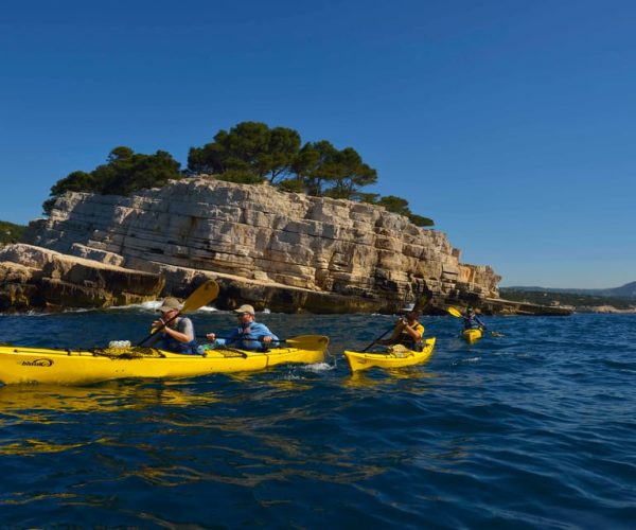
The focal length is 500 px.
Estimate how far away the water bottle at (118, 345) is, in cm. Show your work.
Opposite edges: (107, 346), (131, 345)
Actual span: about 39.0 cm
Span in the image = sqrt((131 - 107)^2 + (346 - 345)^2) = 24 px
Depth = focal length * actual span / span in the image = 500 * 39.0 / 24 = 812.5 cm
